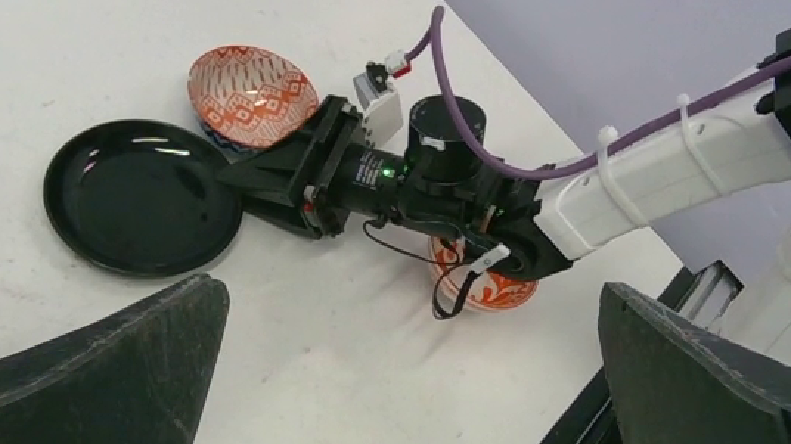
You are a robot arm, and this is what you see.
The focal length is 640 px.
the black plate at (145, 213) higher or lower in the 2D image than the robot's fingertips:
Higher.
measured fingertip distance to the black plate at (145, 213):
43.6 cm.
